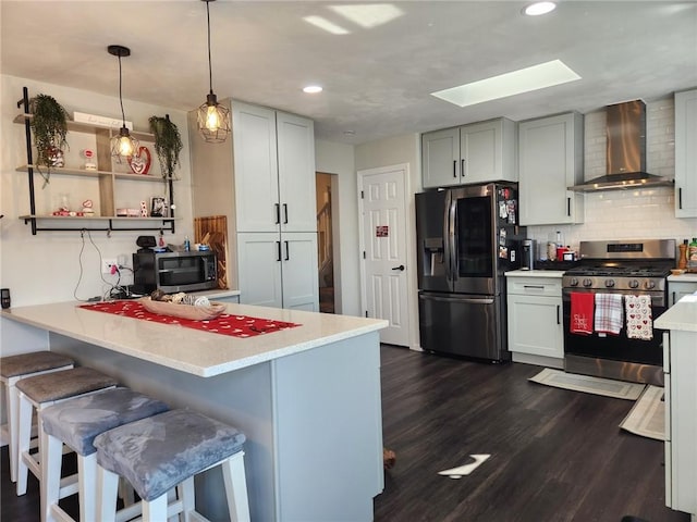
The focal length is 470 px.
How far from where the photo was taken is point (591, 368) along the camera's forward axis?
13.1ft

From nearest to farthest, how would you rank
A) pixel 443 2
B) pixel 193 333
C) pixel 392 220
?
pixel 193 333 < pixel 443 2 < pixel 392 220

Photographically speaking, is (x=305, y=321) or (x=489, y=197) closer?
(x=305, y=321)

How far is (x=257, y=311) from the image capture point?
2514 mm

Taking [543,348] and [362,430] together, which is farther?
[543,348]

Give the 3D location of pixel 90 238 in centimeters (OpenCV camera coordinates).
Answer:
(-190, -16, 348)

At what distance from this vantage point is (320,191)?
7.13 metres

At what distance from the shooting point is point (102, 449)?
1.56m

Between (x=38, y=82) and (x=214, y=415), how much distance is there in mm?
2784

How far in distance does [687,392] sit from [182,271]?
10.3ft

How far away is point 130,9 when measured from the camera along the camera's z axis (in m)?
2.27

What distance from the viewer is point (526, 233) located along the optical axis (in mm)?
4879

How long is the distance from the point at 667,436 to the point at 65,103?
4078 mm

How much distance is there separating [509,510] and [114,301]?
2649 mm

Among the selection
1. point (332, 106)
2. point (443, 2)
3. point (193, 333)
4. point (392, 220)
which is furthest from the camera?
point (392, 220)

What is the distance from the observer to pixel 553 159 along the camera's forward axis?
14.7 feet

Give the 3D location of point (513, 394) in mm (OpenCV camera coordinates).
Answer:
(1291, 1043, 3695)

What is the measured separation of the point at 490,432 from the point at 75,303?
2.86 m

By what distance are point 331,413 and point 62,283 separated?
2474 millimetres

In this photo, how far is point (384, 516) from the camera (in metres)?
2.13

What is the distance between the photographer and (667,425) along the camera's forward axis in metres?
1.98

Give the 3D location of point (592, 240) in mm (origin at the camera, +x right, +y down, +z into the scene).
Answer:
(2331, -192, 4504)
